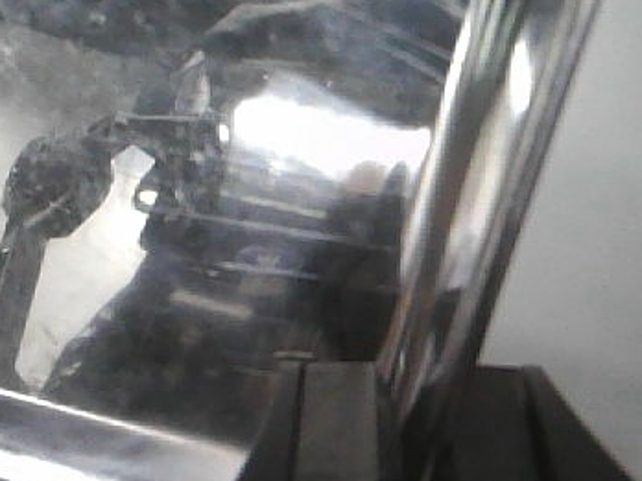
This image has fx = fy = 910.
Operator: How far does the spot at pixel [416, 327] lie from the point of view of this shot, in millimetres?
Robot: 162 millimetres.
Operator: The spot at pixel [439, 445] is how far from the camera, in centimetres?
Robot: The spot at pixel [439, 445] sits about 9.7 centimetres away.
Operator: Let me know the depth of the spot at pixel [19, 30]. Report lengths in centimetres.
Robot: Roughly 16.9 centimetres.
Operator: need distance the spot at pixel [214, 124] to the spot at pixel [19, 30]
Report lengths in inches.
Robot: My estimate is 1.5 inches.
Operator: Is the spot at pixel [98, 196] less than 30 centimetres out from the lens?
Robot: Yes.
